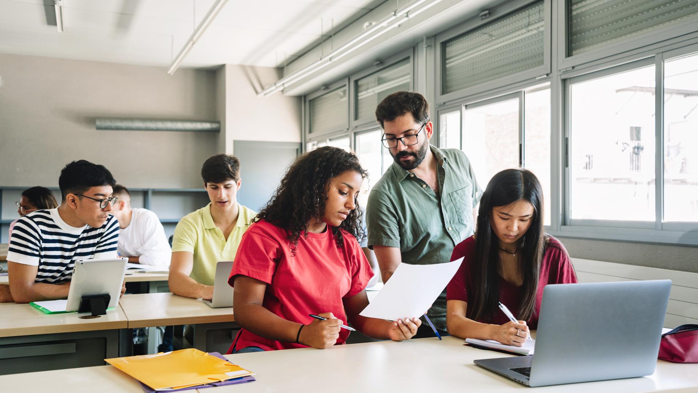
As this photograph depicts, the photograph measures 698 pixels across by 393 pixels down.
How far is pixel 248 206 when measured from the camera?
839 centimetres

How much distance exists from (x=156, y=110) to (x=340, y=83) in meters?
2.86

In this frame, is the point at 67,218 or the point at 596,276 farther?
the point at 596,276

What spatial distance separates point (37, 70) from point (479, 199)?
731cm

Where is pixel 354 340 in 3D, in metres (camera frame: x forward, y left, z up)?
(2.29, -0.02, -0.60)

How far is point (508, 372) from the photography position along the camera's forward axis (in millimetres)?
1439

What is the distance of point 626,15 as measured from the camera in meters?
3.49

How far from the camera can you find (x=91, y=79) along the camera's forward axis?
312 inches

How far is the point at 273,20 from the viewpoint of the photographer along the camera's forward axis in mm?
6137

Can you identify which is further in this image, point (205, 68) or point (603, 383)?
point (205, 68)

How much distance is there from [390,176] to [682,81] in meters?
2.02

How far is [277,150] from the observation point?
331 inches

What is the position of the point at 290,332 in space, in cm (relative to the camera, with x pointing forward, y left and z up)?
(171, 18, -42)

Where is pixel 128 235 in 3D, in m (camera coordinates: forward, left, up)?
(4.38, 1.75, -0.31)

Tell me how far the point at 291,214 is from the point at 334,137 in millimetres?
5966

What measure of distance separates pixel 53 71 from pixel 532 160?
6.68 m

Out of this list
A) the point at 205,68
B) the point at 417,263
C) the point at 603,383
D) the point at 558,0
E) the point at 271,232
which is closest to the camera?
the point at 603,383

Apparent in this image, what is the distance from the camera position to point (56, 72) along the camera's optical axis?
775 cm

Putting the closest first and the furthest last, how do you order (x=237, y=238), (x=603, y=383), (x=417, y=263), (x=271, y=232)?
(x=603, y=383) → (x=271, y=232) → (x=417, y=263) → (x=237, y=238)

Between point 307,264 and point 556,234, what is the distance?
2698 mm

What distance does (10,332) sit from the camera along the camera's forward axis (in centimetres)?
204

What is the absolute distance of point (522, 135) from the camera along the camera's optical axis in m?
4.47

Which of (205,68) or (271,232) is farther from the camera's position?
(205,68)
